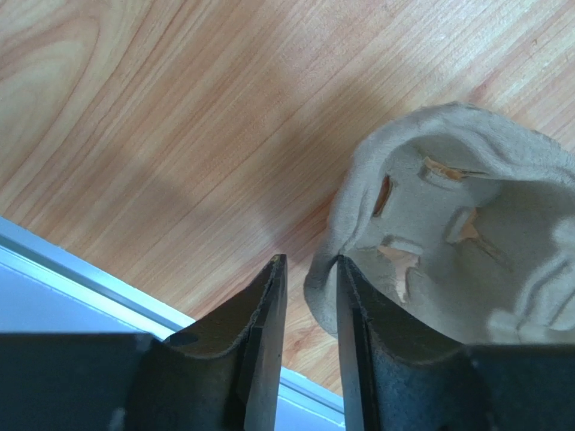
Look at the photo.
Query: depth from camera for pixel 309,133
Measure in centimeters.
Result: about 15.9 cm
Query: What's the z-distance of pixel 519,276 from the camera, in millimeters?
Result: about 145 mm
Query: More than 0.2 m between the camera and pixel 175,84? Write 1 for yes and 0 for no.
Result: 0
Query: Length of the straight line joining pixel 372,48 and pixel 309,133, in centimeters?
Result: about 4.0 cm
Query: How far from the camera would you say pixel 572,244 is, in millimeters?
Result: about 134 mm
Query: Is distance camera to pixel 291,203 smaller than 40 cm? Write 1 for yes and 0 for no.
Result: 1
